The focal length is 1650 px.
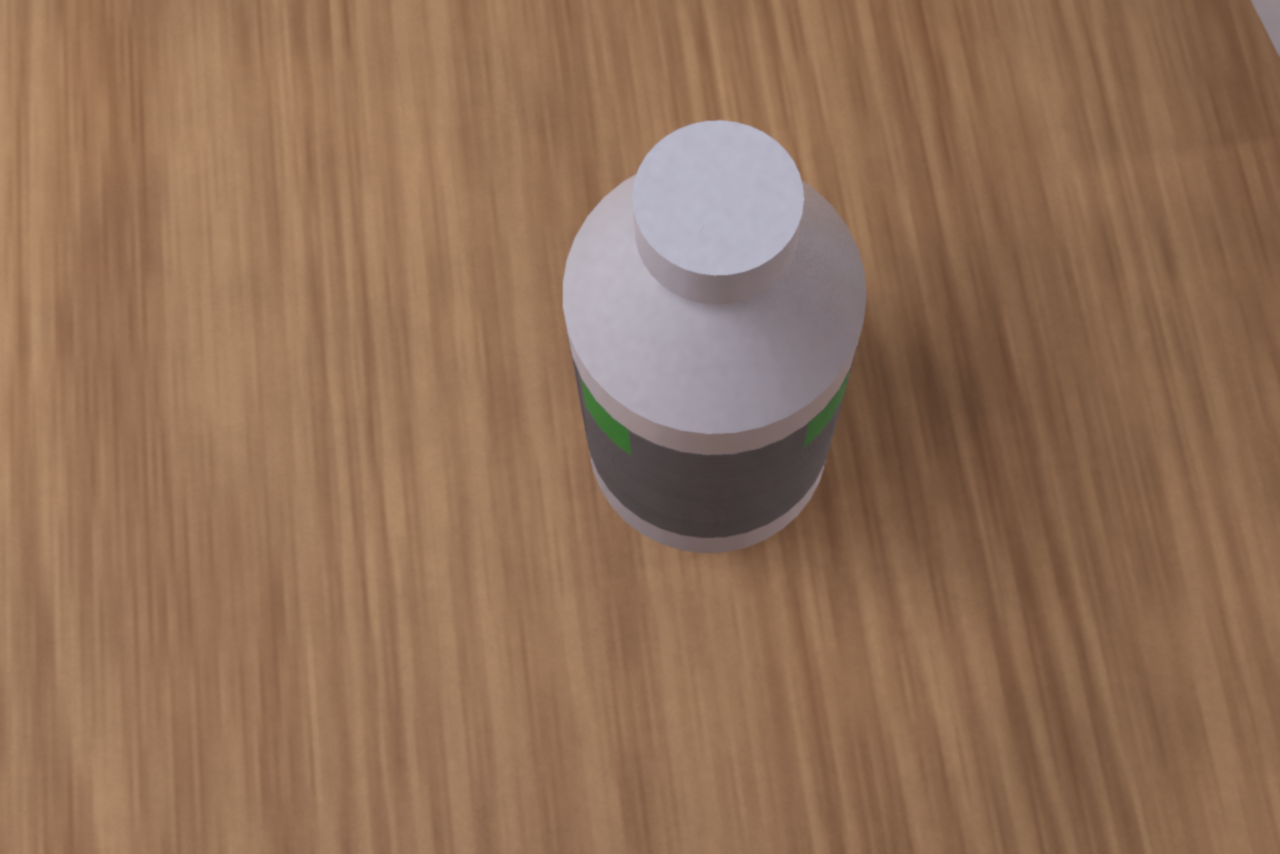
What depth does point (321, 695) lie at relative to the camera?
0.398m

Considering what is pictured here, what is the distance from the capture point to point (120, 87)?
453 millimetres

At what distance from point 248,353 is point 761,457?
15.7cm

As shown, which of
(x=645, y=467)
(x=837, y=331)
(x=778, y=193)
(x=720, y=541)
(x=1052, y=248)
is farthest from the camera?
(x=1052, y=248)

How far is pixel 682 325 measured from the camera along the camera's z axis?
0.996ft

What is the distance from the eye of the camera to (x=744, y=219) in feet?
0.942

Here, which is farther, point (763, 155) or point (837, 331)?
point (837, 331)

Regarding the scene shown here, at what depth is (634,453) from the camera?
346 millimetres

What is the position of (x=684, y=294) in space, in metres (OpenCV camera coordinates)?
(0.008, -0.024, 0.295)

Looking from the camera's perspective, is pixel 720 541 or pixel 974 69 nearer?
pixel 720 541

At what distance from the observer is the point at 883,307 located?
426 mm

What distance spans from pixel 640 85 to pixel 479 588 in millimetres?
145

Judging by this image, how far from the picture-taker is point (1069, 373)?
0.419 meters

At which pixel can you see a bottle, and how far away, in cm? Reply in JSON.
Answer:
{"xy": [712, 337], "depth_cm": 30.4}

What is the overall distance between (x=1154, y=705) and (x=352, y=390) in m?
0.212

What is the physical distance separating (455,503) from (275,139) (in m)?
0.115

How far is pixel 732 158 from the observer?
0.291 meters

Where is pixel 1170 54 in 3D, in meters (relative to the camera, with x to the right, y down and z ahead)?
(0.144, -0.101, 0.448)
